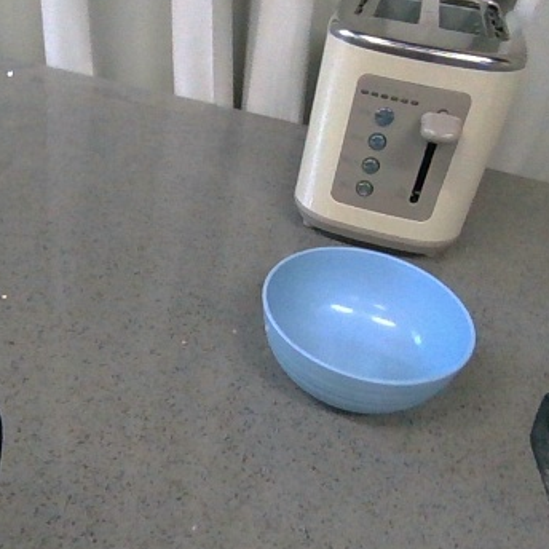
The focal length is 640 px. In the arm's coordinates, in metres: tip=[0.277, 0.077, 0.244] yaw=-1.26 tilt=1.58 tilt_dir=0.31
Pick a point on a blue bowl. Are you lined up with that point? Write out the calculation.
Blue bowl: pixel (366, 329)
Where the gripper would land, going straight down: below the image
Offset right in the image ≈ 0.131 m
Offset up in the image ≈ 0.309 m
Image right, in the arm's axes = (cos(yaw), sin(yaw)) = (cos(-1.26), sin(-1.26)) = (0.306, -0.952)
Image up, in the arm's axes = (-sin(yaw), cos(yaw)) = (0.952, 0.306)
Move = offset right · image right + offset up · image up = 0.131 · (0.306, -0.952) + 0.309 · (0.952, 0.306) = (0.334, -0.030) m
Target = tip + move = (0.277, 0.077) + (0.334, -0.030) = (0.611, 0.047) m
Distance to move = √(0.334² + (-0.030)²) = 0.335 m
Lined up (within 0.02 m)? 0.335 ≥ 0.02, so no
